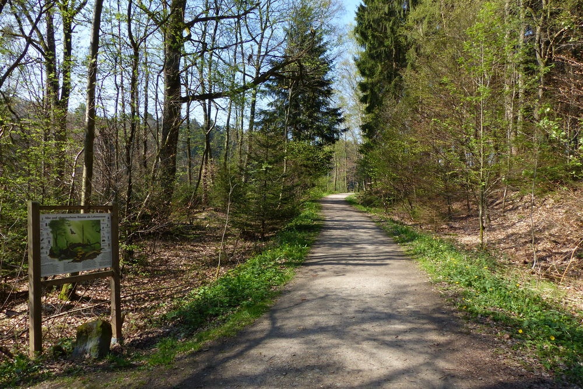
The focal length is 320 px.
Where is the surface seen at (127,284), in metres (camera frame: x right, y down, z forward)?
(-4.31, 2.37, 8.52)

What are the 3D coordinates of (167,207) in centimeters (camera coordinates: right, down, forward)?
(-363, 37, 948)

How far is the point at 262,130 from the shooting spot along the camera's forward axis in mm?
12266

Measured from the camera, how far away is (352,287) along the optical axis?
21.3 ft

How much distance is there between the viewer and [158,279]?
9133 millimetres

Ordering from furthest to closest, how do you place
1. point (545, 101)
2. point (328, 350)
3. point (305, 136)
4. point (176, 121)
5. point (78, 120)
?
1. point (305, 136)
2. point (545, 101)
3. point (176, 121)
4. point (78, 120)
5. point (328, 350)

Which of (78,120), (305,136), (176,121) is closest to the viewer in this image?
(78,120)

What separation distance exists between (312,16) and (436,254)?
11573 mm

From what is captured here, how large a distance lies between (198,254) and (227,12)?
8126mm

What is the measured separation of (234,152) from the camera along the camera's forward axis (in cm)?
1411

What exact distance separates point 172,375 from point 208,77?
8032 millimetres

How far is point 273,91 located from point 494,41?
15.3 meters

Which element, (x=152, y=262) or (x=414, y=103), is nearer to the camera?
(x=152, y=262)

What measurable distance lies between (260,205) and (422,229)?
24.6ft

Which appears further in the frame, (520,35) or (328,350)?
(520,35)

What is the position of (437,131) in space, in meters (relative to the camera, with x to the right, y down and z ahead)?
(5.85, -2.54, 12.98)

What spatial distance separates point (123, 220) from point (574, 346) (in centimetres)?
774

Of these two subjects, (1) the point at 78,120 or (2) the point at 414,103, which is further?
(2) the point at 414,103

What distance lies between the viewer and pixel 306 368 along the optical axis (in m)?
3.66

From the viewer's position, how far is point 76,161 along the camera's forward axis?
707cm

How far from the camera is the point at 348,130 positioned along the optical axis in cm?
2494

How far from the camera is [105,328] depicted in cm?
468

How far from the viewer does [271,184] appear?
11594mm
